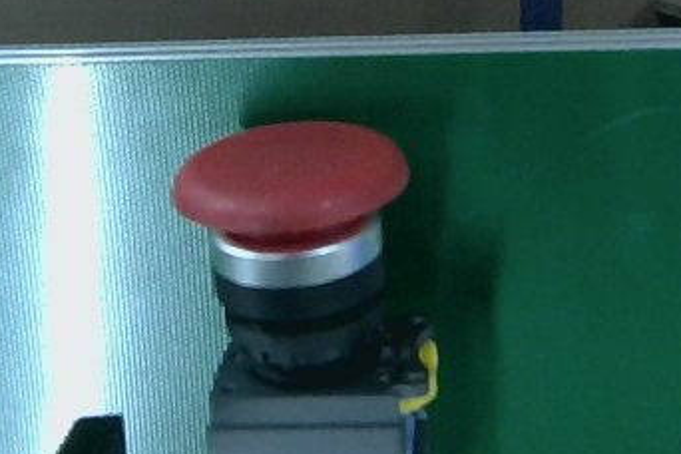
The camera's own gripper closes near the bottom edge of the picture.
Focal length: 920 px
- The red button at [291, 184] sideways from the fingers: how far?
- 1.9 centimetres to the left or so.
